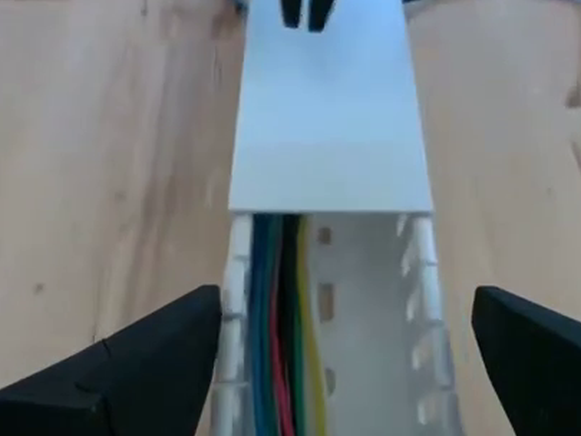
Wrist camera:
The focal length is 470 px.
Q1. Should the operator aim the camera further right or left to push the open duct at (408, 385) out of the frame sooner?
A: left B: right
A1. A: left

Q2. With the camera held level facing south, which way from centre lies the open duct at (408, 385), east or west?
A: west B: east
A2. A: west

